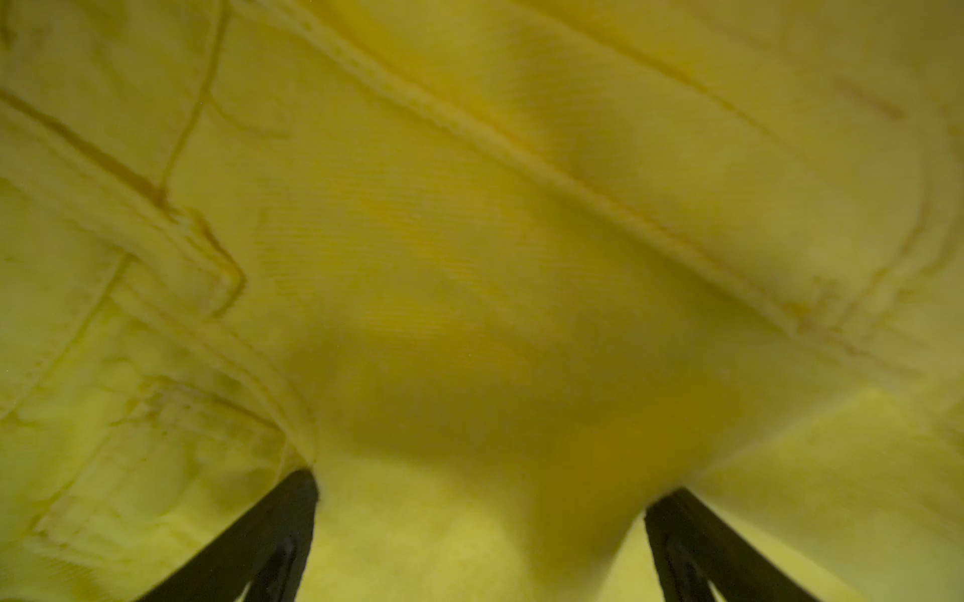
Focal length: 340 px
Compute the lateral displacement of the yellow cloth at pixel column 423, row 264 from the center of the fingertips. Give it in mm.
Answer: left: 11
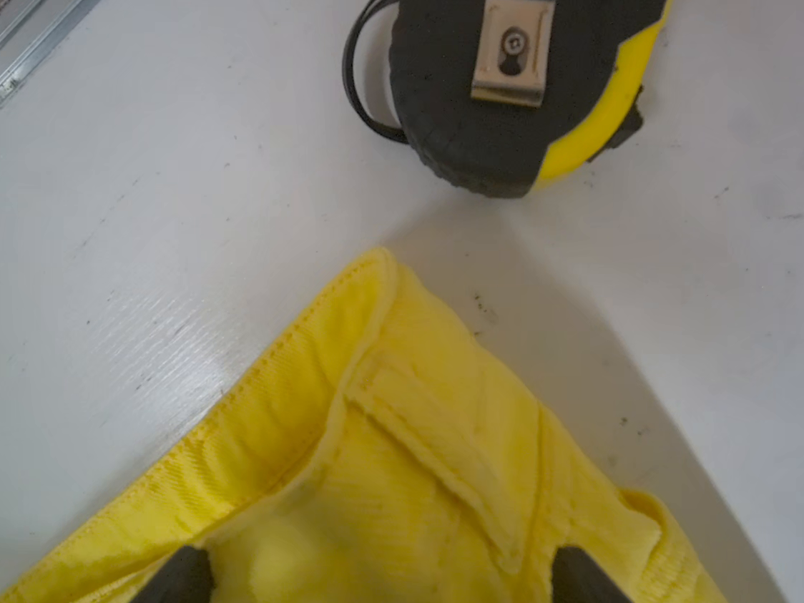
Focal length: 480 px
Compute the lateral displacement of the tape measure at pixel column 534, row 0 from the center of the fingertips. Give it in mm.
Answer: right: 42
